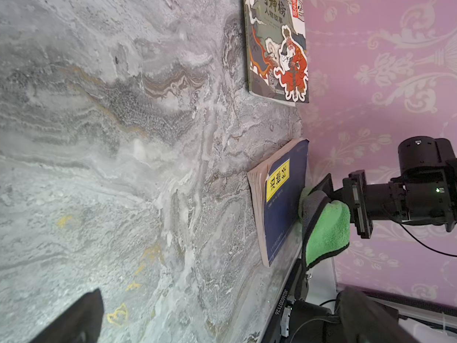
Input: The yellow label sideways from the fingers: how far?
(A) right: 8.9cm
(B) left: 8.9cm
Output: (A)
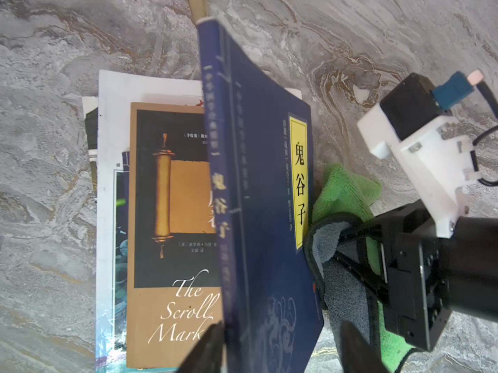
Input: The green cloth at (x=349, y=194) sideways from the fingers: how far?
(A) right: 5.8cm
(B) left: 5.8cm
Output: (A)
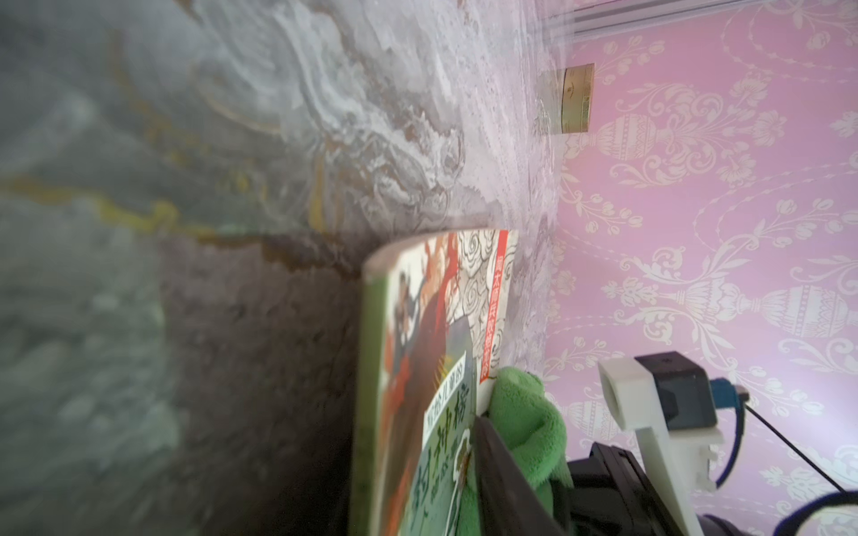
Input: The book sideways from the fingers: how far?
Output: right: 0.3cm
